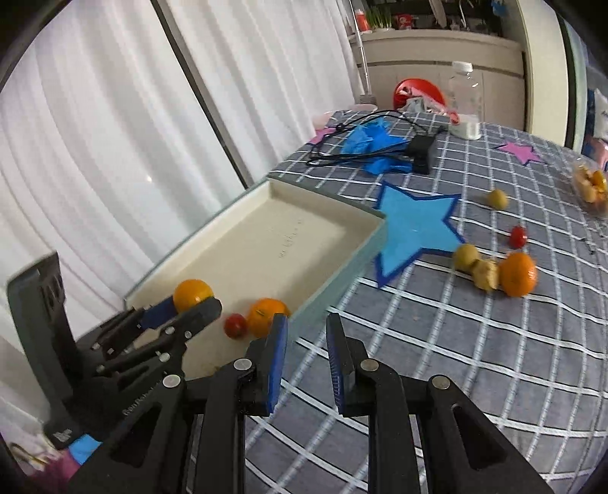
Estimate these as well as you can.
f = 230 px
Operator: Are the camera and the yellow fruit located at 485,274 separated by more than 30 centimetres?
Robot: No.
Operator: what depth is the checked tablecloth located at 475,342 at
Use a full sentence.
Robot: From the lens, the checked tablecloth located at 475,342 is about 14.1 centimetres away.
Operator: Can you tell me which is farther away, pixel 151,208 or the red tomato located at 236,325? Use a full sentence.
Robot: Comparing pixel 151,208 with the red tomato located at 236,325, the object at greater depth is pixel 151,208.
Operator: Looking at this photo, what's the depth of pixel 482,216? Use a full sentence.
Robot: The image puts pixel 482,216 at a depth of 21.5 centimetres.
Operator: So how far away from us is pixel 372,253 in this picture? Use a full sentence.
Robot: The distance between the lens and pixel 372,253 is 21.9 centimetres.
Operator: Estimate depth: pixel 380,278. Use a full sentence.
Robot: The distance from the camera to pixel 380,278 is 21.1 centimetres.
Operator: In this photo, does pixel 466,133 lie less than 79 centimetres from the point the shot was taken from?
Robot: Yes.
Operator: What distance is there between pixel 151,208 and the checked tablecloth located at 475,342? Use a full sentence.
Robot: The distance separating pixel 151,208 and the checked tablecloth located at 475,342 is roughly 70.9 centimetres.
